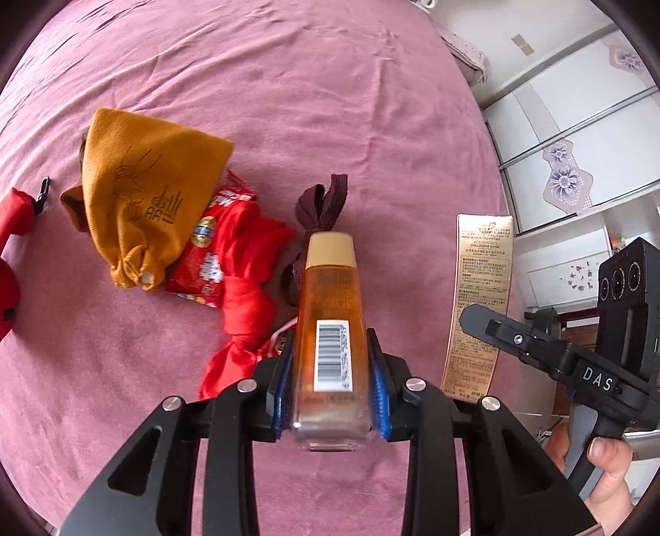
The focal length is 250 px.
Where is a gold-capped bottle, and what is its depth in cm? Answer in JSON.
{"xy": [331, 415], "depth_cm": 7.4}
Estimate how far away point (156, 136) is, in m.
0.130
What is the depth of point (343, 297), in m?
0.113
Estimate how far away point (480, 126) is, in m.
0.469
